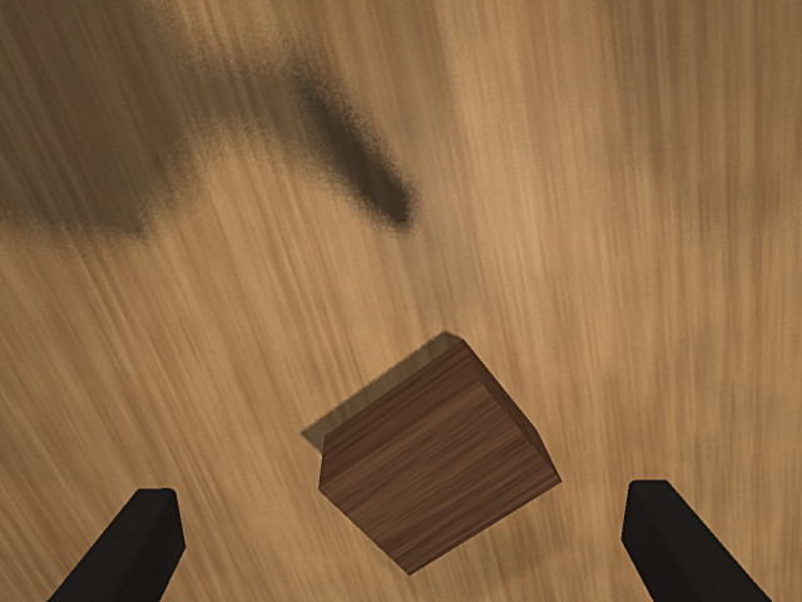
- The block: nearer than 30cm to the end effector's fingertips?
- Yep.
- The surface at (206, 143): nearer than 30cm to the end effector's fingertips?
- Yep.
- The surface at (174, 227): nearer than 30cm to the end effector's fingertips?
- Yep.
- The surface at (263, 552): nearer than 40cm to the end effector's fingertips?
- Yep.
